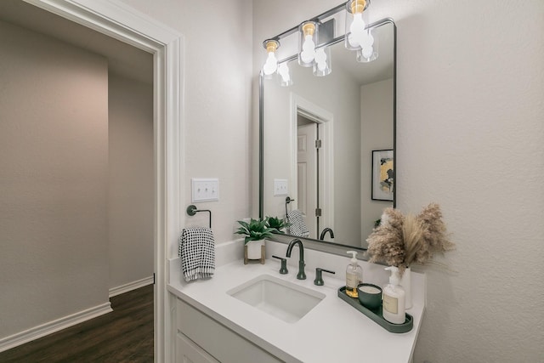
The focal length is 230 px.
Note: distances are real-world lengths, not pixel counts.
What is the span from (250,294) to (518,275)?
0.99 metres

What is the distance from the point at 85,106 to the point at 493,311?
2980 mm

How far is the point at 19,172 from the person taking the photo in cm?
176

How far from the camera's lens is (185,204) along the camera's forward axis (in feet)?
3.73

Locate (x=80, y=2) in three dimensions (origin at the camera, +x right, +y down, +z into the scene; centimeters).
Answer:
(-69, -65, 82)

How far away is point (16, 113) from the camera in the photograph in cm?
175

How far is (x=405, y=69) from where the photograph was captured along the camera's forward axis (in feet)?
3.02

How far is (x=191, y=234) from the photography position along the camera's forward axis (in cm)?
109

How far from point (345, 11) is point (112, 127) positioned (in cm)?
255

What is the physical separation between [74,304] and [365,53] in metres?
2.91

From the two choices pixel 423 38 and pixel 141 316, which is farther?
pixel 141 316

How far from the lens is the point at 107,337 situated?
73.0 inches

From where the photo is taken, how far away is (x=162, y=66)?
3.56 feet

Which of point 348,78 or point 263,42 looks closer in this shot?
point 348,78

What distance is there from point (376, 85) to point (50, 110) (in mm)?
2466

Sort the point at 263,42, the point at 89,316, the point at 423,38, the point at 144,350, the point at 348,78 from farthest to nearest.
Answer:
the point at 89,316, the point at 144,350, the point at 263,42, the point at 348,78, the point at 423,38

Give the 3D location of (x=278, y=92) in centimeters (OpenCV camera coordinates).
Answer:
(4, -54, 138)

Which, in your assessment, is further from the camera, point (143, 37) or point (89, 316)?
point (89, 316)

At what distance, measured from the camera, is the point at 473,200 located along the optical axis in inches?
30.9

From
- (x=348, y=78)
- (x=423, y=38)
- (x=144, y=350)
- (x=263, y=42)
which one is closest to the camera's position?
(x=423, y=38)

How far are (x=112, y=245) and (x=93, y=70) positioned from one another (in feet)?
5.85

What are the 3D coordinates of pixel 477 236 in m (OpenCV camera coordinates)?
(0.70, 0.19, 0.78)

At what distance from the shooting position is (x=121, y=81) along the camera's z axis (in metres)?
2.59
